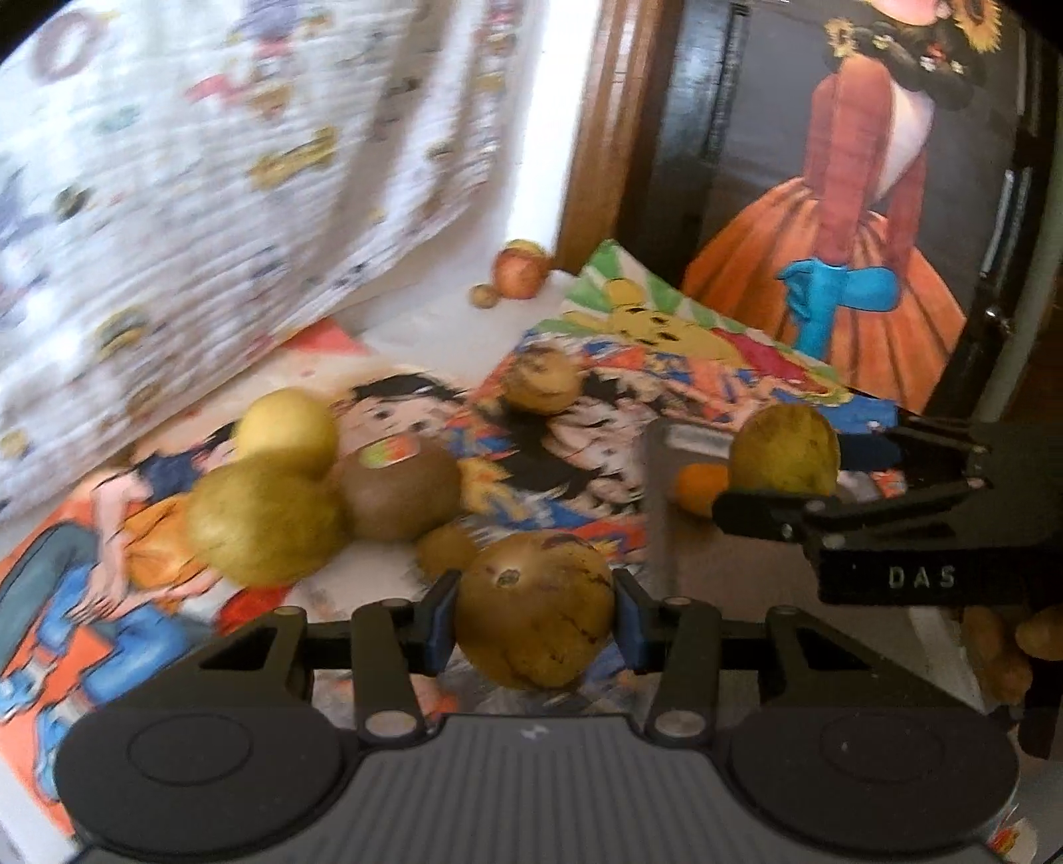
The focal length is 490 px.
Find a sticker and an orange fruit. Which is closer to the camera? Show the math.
Sticker: at (396, 448), depth ~ 20.9 cm
Orange fruit: at (699, 484), depth ~ 27.9 cm
Compare the depths: 20.9 < 27.9
Closer to the camera: sticker
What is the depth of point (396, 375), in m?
0.363
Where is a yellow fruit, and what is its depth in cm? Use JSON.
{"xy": [289, 424], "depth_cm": 21.4}
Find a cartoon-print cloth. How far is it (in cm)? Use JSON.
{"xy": [208, 169], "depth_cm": 17.7}
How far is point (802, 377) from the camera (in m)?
0.537
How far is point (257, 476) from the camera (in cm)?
17.3
